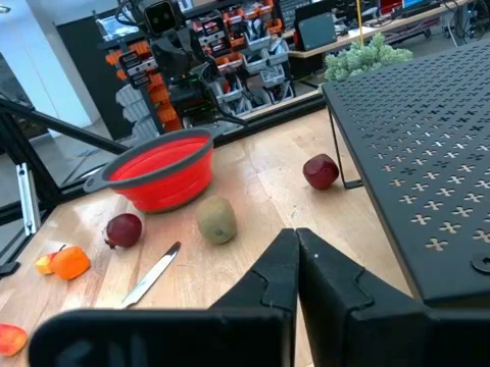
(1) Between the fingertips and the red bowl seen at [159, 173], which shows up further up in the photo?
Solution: The red bowl seen at [159, 173]
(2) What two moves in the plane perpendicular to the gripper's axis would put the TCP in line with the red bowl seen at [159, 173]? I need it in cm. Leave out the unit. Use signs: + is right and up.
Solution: (-15.5, -9.1)
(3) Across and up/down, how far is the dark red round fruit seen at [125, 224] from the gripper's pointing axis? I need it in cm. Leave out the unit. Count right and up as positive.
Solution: (-20.0, -15.4)
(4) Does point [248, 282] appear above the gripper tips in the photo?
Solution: No
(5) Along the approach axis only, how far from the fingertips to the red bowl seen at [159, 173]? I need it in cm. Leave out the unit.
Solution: 34.3
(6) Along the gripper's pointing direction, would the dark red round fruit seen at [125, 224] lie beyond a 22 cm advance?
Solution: Yes
